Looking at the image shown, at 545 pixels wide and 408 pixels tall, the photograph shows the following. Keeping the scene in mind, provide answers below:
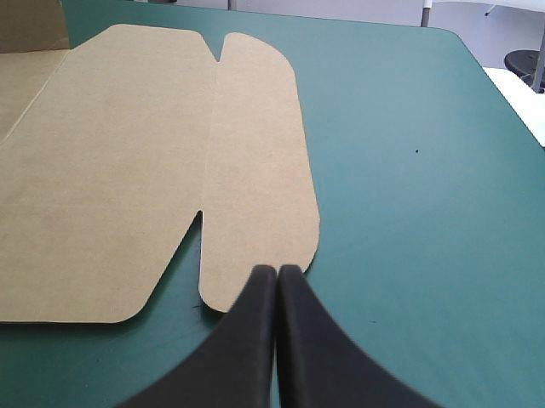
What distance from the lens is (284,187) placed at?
1.282ft

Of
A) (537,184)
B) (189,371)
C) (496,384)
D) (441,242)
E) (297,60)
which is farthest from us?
(297,60)

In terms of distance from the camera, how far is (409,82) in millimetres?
576

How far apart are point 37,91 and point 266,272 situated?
1.506ft

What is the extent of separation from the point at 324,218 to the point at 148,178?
16.1cm

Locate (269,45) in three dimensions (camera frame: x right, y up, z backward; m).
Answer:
(-0.003, 0.205, -0.622)

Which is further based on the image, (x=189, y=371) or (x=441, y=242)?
(x=441, y=242)

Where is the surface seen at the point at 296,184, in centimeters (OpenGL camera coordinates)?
(2.4, 0.0, -39.6)

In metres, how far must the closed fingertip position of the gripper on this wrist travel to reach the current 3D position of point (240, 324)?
0.037

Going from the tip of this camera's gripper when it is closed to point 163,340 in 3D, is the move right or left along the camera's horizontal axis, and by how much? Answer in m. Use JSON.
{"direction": "left", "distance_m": 0.071}

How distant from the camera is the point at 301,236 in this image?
1.139ft

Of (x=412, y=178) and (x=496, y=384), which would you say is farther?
(x=412, y=178)

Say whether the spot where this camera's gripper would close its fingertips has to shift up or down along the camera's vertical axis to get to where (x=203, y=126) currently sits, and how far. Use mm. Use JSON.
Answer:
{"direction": "up", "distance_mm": 95}

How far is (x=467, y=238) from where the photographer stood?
36.6 cm

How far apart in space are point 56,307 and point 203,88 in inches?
12.29

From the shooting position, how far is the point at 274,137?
1.477 feet

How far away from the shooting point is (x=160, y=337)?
0.891 feet

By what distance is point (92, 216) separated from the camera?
0.338m

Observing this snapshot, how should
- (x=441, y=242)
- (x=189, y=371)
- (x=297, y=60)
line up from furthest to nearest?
1. (x=297, y=60)
2. (x=441, y=242)
3. (x=189, y=371)

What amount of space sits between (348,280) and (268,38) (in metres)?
0.441

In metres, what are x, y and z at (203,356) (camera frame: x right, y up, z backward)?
(-0.012, -0.030, -0.074)

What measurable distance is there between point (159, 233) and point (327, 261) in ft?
0.439

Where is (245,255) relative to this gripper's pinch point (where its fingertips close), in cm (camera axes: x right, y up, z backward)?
(-2.2, -2.3, -20.5)

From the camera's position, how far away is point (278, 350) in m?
0.101

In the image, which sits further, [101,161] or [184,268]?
[101,161]

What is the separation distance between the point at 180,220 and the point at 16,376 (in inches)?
5.84

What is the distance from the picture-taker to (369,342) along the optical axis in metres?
0.284
